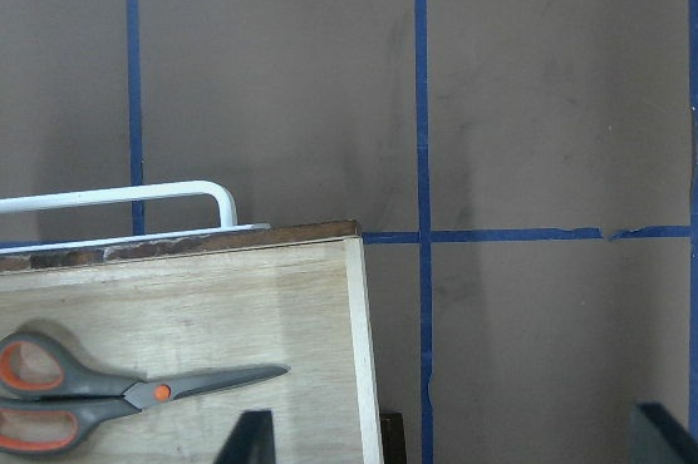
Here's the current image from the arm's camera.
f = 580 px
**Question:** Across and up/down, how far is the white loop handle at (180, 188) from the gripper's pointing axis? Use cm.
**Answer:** The in-plane displacement from the gripper axis to the white loop handle at (180, 188) amounts to 14.9 cm left and 5.0 cm up.

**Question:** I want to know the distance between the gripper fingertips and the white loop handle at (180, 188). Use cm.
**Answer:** From the end effector fingertips to the white loop handle at (180, 188) it is 25.5 cm.

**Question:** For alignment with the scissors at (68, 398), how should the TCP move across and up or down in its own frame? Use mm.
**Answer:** Aligning the claw with the scissors at (68, 398) in the gripper frame takes 230 mm left and 86 mm down.

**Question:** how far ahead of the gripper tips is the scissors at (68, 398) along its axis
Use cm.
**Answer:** Moving straight along its axis, the tool tip reaches the level of the scissors at (68, 398) after 20.8 cm.

